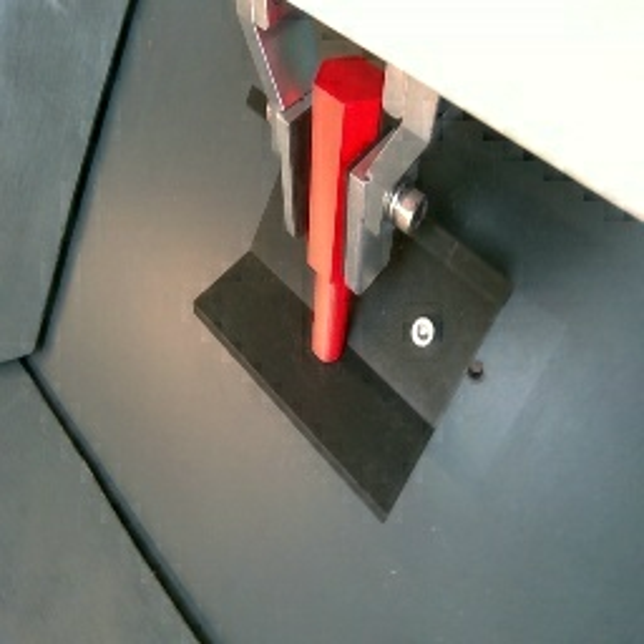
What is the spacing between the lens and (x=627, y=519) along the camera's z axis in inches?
6.07

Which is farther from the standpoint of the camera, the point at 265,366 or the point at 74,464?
the point at 74,464

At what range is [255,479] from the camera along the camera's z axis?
0.757 ft

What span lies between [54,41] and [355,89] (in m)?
0.243

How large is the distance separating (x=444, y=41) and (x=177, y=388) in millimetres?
231

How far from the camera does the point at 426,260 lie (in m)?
0.178

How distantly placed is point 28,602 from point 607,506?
325 millimetres

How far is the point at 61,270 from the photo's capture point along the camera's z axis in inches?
11.90

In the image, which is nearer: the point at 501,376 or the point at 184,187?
the point at 501,376

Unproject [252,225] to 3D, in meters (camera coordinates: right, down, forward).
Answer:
(-0.035, -0.041, 0.225)

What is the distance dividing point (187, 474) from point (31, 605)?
0.382 feet

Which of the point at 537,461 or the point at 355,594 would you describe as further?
the point at 355,594

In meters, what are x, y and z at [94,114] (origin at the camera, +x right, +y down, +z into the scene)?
(-0.152, -0.107, 0.268)

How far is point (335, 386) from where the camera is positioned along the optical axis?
184 mm

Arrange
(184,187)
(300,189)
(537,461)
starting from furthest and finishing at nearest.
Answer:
(184,187) → (537,461) → (300,189)

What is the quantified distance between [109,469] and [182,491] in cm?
7.1

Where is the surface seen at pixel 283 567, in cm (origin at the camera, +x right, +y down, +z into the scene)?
(-1.8, 10.6, 22.5)

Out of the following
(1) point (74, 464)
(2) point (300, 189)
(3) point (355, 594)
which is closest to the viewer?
(2) point (300, 189)

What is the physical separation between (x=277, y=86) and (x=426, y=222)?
6.0cm

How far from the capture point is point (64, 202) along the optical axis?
281mm

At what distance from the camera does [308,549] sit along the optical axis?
21.7 centimetres

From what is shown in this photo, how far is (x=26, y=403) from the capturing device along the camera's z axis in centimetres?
30.8

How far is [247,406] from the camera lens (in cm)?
23.1
